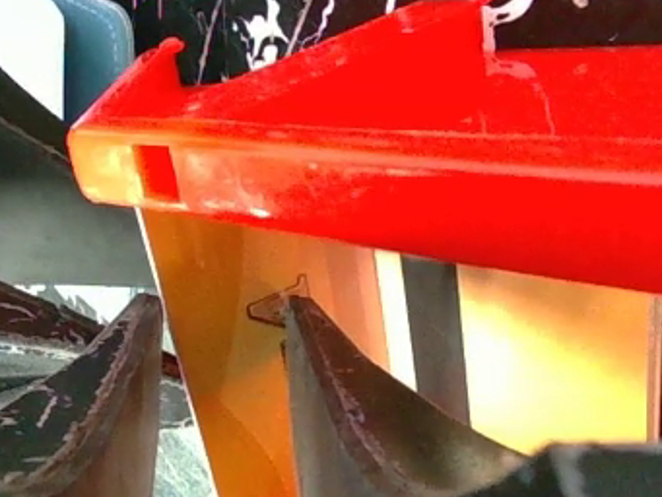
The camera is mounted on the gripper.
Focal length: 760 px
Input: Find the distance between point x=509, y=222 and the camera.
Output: Roughly 0.069 metres.
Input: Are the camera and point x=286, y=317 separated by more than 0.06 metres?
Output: Yes.
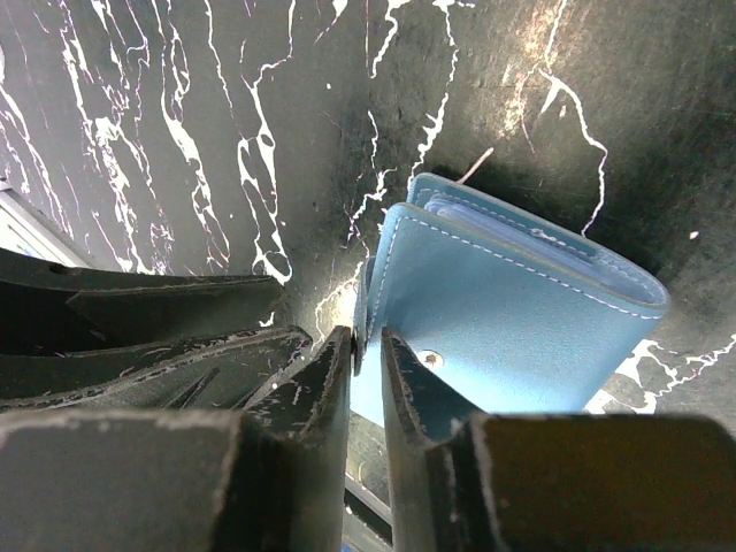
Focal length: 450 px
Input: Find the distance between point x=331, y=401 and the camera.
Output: Roughly 0.088 metres.
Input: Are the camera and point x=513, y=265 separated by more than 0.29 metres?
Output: No.
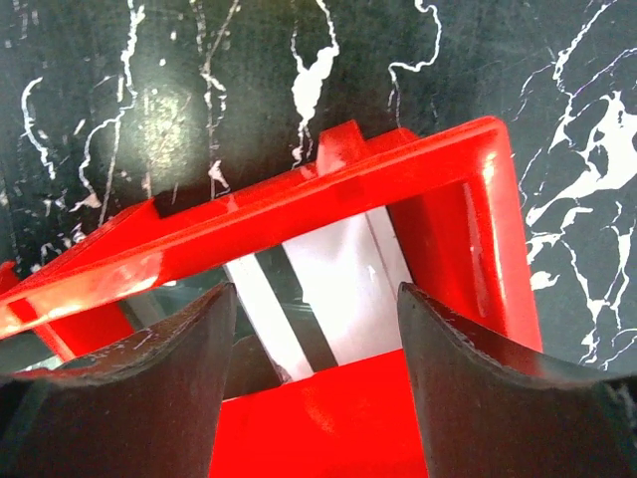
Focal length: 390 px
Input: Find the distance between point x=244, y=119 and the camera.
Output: Roughly 0.155 metres.
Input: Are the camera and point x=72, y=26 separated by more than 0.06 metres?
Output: Yes.
